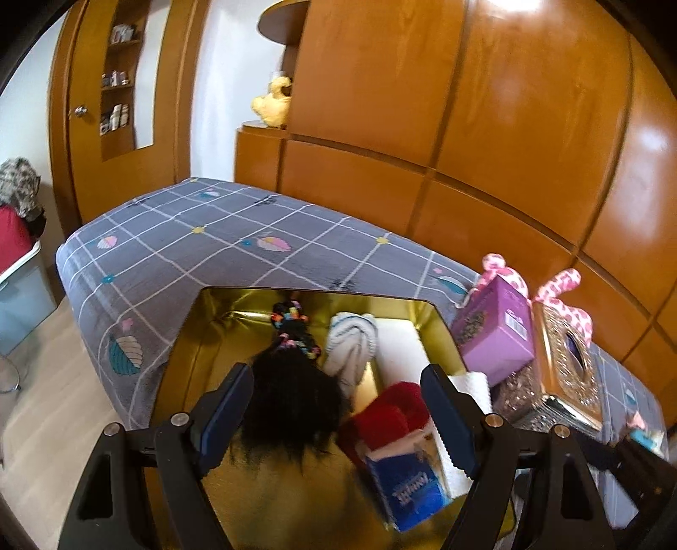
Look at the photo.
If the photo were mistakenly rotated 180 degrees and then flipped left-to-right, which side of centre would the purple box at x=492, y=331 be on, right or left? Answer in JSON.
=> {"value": "right"}
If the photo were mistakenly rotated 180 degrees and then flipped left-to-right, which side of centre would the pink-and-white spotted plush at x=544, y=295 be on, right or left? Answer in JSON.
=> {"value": "right"}
